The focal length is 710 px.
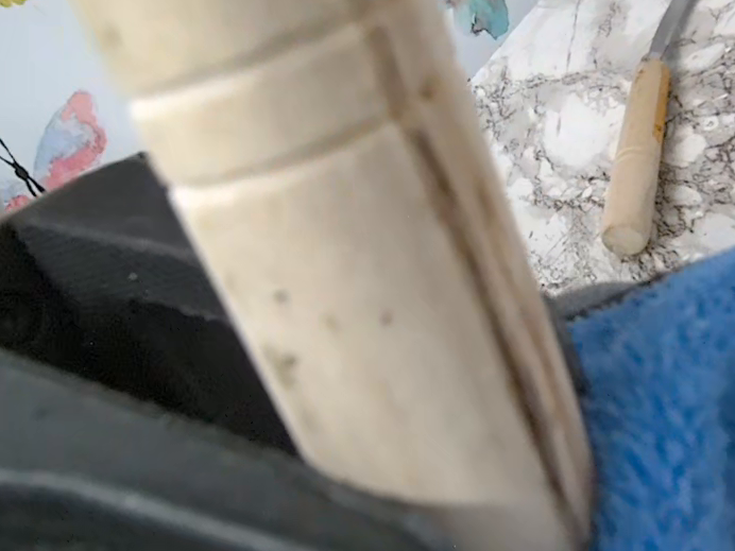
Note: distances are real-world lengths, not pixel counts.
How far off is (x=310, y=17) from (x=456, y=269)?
19mm

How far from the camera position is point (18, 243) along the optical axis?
0.369 feet

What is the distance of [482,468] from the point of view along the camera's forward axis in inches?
2.21

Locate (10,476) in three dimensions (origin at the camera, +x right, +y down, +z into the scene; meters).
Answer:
(-0.030, 0.016, 0.067)

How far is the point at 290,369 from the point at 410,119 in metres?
0.020

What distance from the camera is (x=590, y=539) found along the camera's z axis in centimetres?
6.2

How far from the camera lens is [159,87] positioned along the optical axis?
0.047 metres

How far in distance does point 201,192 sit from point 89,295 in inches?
2.61

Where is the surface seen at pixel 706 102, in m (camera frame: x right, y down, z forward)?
(0.183, -0.087, 0.356)

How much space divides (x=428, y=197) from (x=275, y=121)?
0.44 inches

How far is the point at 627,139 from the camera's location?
35.3cm

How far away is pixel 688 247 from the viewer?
0.309 meters

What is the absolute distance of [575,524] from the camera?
0.061 meters

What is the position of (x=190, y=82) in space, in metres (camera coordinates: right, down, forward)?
(-0.010, -0.011, 0.046)

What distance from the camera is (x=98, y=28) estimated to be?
0.157 feet

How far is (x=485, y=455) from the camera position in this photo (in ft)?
0.184
